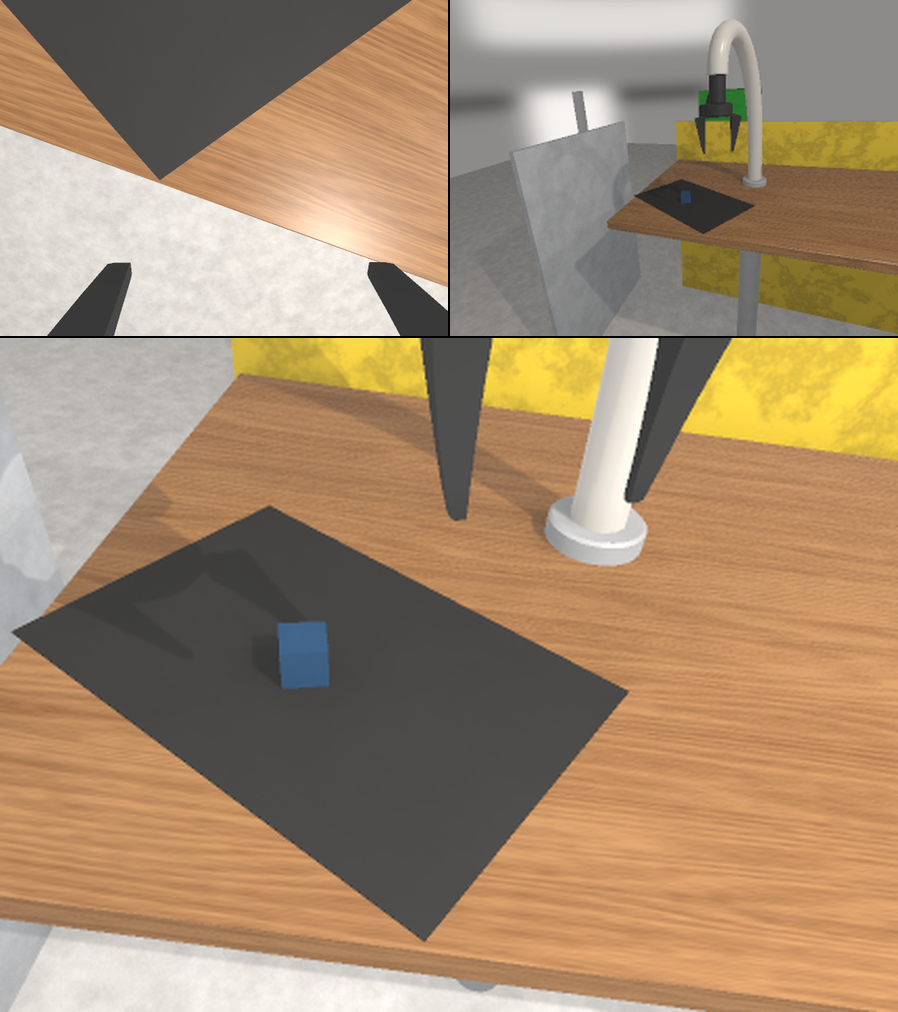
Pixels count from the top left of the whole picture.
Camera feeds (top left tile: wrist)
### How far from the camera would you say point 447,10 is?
11.3 in

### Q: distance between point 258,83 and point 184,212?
41.4 in

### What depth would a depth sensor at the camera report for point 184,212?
51.8 in

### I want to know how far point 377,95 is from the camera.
12.1 in

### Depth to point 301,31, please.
11.2 in

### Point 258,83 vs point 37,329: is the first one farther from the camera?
no

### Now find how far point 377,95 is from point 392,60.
1.1 in

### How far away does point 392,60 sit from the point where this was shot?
11.7 in

